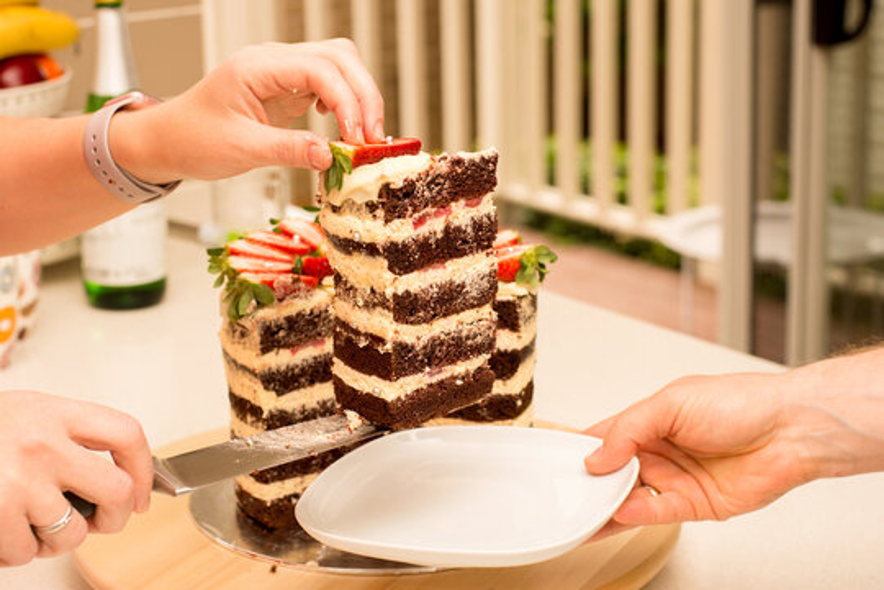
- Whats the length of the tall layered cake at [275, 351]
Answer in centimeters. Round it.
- 19 centimetres
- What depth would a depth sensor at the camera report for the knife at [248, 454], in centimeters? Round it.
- 94 centimetres
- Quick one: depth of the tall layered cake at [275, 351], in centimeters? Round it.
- 103 centimetres
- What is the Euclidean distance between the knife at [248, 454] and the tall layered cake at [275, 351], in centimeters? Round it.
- 11 centimetres
